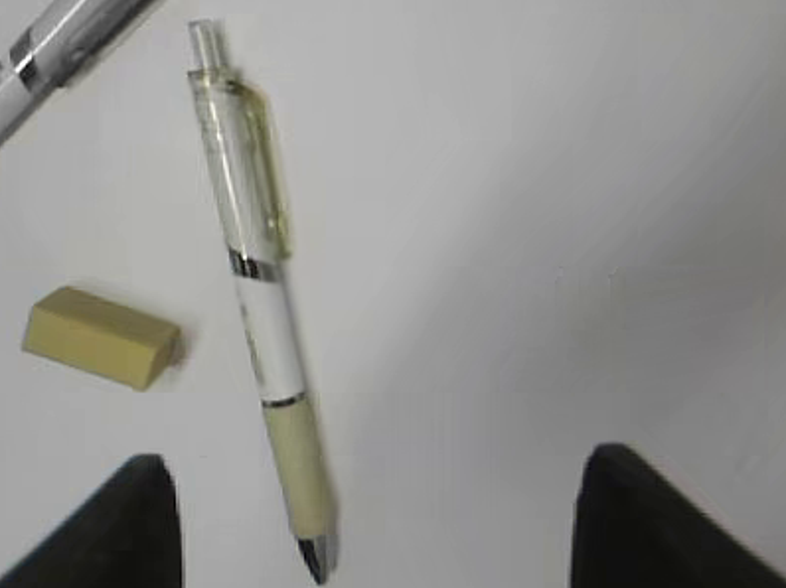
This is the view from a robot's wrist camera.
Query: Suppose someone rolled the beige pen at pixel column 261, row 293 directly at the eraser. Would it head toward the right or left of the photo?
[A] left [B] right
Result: [A] left
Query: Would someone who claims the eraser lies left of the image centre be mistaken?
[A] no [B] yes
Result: [A] no
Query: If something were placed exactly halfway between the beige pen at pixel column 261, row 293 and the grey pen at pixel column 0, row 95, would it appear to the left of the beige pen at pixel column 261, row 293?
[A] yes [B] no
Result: [A] yes
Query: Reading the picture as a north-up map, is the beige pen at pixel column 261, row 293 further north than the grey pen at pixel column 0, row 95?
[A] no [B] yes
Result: [A] no
